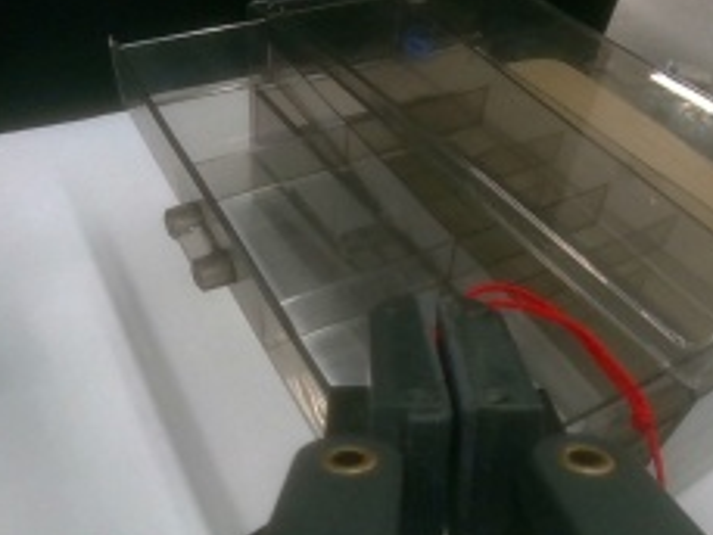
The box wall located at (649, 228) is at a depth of 0.268 m.
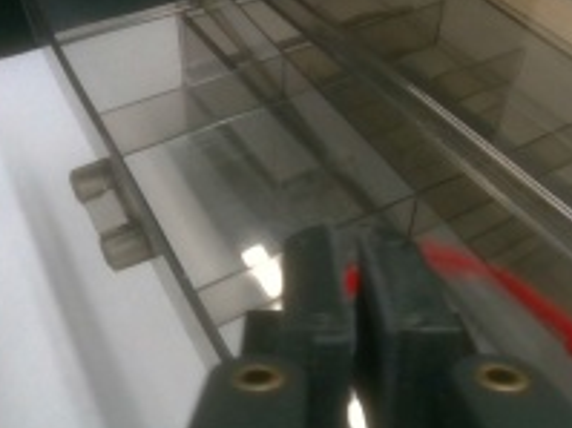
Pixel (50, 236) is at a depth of 0.267 m.
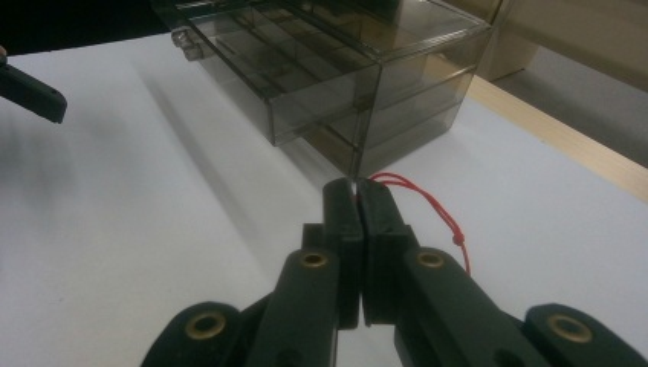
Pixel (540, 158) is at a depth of 0.318 m.
